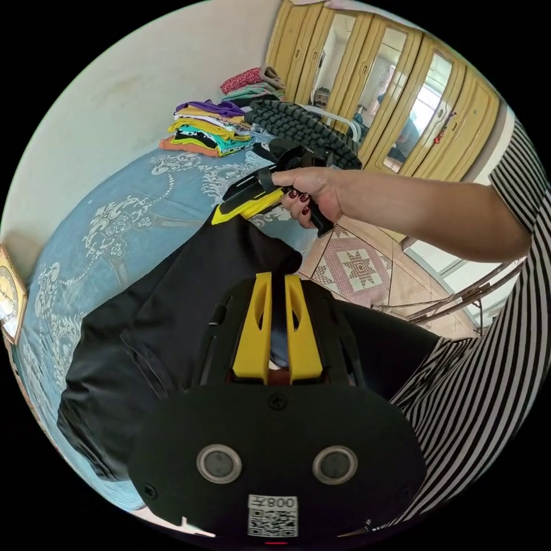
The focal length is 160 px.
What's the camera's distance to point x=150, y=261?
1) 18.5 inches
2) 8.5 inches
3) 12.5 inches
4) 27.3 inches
3
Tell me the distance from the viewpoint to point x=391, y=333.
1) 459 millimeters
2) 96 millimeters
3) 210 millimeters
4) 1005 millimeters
3
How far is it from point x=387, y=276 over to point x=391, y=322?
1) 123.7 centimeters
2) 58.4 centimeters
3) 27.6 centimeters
1
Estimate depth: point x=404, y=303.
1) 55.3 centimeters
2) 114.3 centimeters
2
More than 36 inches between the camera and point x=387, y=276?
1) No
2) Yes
2
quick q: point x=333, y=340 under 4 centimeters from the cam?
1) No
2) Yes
1
